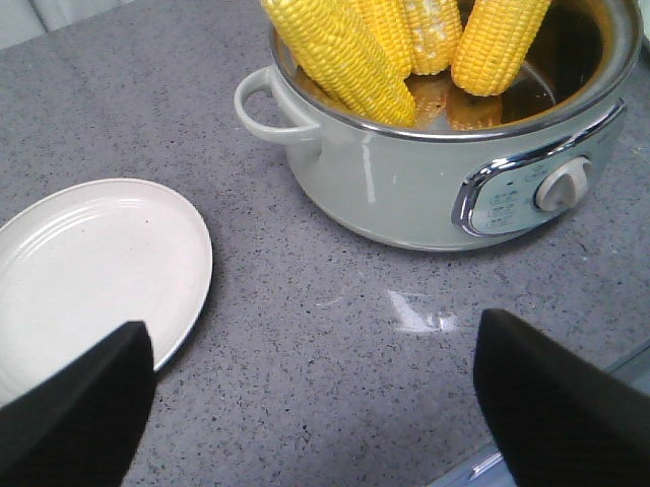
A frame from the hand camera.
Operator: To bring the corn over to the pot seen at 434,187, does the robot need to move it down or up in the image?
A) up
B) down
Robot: B) down
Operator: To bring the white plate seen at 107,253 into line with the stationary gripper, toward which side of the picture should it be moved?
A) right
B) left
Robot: A) right
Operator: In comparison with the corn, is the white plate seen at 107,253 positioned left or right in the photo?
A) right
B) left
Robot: B) left
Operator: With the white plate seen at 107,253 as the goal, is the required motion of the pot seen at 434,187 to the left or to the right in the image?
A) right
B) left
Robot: B) left
